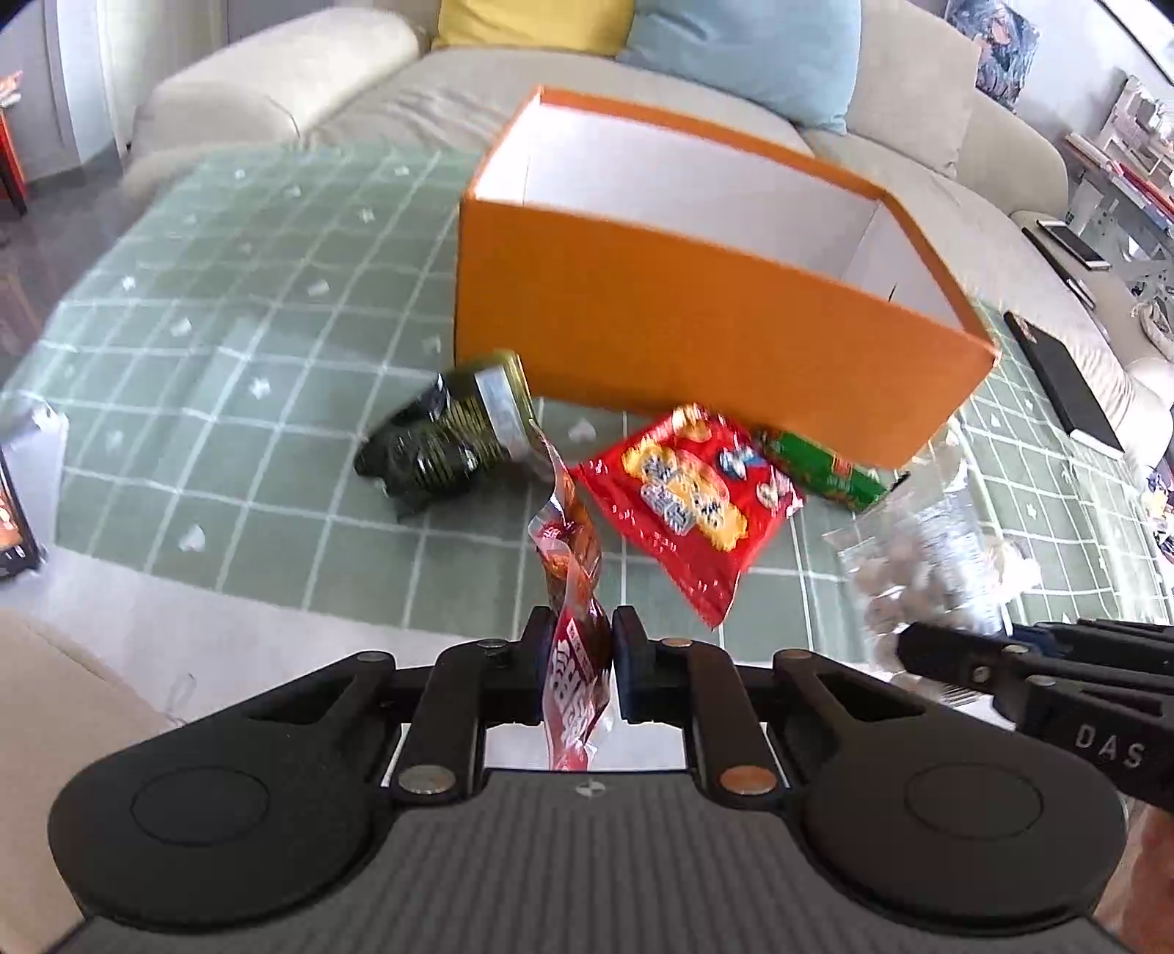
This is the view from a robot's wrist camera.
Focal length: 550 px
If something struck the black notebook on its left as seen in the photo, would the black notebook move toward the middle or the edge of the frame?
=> the edge
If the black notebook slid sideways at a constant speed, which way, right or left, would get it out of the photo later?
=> left
